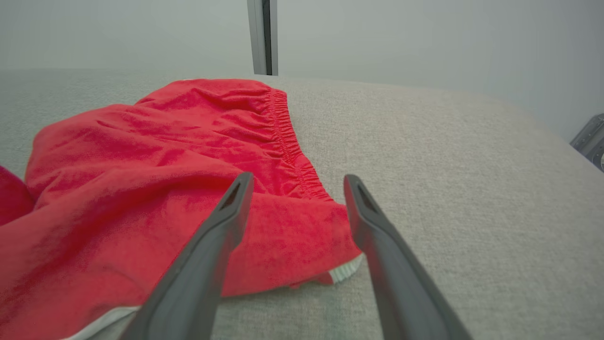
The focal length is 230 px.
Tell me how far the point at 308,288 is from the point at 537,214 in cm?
18.6

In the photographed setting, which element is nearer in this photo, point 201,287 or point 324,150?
point 201,287

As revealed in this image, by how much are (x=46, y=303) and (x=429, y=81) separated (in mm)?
770

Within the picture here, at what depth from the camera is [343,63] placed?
2.055 feet

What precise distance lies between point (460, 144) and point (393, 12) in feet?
1.534

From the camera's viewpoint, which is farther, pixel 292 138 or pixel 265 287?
pixel 292 138

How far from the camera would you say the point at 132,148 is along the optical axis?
5.54 inches

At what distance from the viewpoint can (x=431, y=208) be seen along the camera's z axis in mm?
169

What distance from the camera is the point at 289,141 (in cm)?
19.9

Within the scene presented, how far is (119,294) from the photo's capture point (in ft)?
0.361

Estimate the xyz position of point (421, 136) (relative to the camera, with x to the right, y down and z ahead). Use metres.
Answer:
(0.125, -0.033, 0.239)

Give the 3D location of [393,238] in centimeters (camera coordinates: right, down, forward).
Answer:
(2.9, 2.2, 7.2)

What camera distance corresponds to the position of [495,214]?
0.554ft

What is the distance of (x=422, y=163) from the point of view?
206mm

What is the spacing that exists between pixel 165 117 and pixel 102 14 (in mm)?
686

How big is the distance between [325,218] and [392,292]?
0.193 feet

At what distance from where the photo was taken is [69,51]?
64.3 centimetres

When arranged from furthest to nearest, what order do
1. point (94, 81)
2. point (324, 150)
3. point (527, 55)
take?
point (527, 55) → point (94, 81) → point (324, 150)

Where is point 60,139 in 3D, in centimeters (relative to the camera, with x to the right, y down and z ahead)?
(-14.6, -1.8, 13.5)

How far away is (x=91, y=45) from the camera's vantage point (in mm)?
631

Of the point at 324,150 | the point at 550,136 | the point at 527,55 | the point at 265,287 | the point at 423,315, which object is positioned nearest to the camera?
the point at 423,315

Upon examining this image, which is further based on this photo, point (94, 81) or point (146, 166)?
point (94, 81)

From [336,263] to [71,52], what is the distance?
952mm
